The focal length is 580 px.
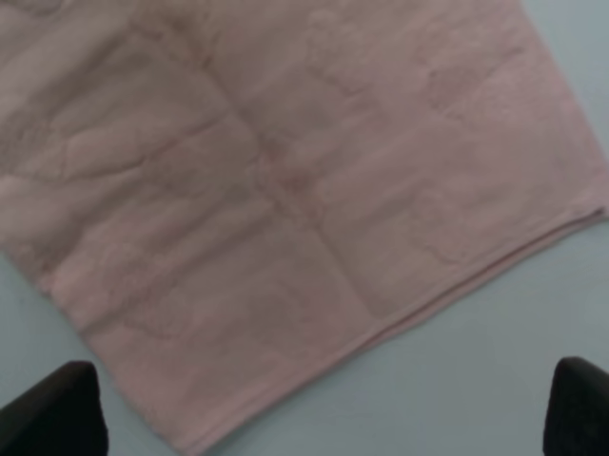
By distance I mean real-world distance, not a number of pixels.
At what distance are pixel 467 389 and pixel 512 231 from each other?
82 mm

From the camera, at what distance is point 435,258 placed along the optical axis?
26.8cm

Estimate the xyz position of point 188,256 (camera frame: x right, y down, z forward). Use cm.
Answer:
(-5.4, 1.2, 26.5)

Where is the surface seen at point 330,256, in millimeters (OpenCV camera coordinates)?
(11, 12, 267)

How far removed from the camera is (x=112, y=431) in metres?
0.289

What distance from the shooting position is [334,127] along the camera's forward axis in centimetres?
25.4

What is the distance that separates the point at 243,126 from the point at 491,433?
193 millimetres

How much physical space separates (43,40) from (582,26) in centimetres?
22.6

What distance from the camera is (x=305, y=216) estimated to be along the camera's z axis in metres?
0.262

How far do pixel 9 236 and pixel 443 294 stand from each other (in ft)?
0.654

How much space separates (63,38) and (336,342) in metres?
0.179

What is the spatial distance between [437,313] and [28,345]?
0.639ft

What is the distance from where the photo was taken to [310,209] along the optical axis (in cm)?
26.1

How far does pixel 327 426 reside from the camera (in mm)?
289

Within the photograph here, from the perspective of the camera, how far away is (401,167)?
0.258 metres

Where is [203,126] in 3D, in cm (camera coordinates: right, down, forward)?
(-4.5, -4.5, 25.2)

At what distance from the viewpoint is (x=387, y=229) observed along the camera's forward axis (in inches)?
10.41

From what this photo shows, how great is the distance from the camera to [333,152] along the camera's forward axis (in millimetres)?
256
